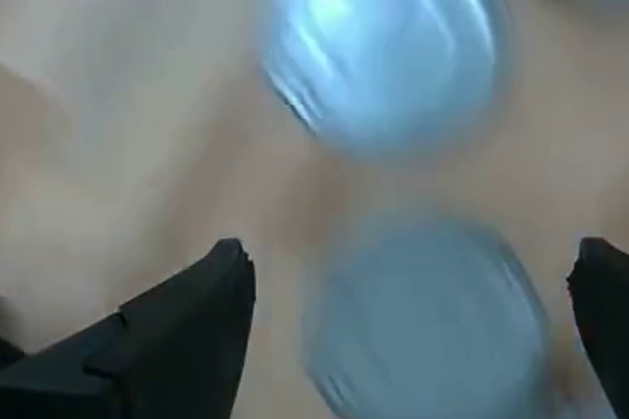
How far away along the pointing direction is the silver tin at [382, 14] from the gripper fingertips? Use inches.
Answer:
About 5.7 inches.
